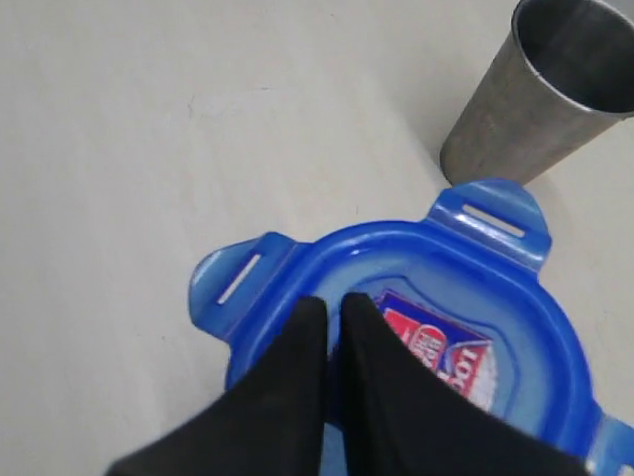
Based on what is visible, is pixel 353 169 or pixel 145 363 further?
pixel 353 169

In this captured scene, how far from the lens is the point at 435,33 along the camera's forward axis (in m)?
0.461

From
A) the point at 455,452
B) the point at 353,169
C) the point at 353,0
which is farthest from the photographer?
the point at 353,0

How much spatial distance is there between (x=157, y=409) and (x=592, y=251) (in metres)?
0.321

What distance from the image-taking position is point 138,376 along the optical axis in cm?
29.0

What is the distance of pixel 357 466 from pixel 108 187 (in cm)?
28.5

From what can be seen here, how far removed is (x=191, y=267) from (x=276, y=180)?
0.278 feet

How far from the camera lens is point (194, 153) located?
1.166 ft

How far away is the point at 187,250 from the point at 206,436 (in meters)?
0.270

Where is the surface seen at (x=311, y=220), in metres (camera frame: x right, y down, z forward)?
(-0.004, -0.012, 0.355)

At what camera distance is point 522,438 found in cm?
6.3

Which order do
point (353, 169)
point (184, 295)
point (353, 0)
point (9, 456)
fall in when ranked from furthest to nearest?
1. point (353, 0)
2. point (353, 169)
3. point (184, 295)
4. point (9, 456)

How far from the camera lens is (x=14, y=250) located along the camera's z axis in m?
0.302

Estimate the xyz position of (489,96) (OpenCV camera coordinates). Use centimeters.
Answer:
(10.4, -8.6, 32.0)

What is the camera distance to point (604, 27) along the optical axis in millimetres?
316

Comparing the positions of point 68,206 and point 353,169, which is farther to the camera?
point 353,169

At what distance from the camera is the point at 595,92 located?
32.9 cm

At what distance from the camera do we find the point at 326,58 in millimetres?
420

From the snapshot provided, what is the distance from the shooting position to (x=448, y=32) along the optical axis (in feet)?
1.525

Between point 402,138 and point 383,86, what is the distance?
0.050 m

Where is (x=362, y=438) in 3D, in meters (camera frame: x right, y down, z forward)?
(0.007, 0.030, 0.082)

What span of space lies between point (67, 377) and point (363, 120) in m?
0.261

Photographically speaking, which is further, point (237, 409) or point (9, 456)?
point (9, 456)
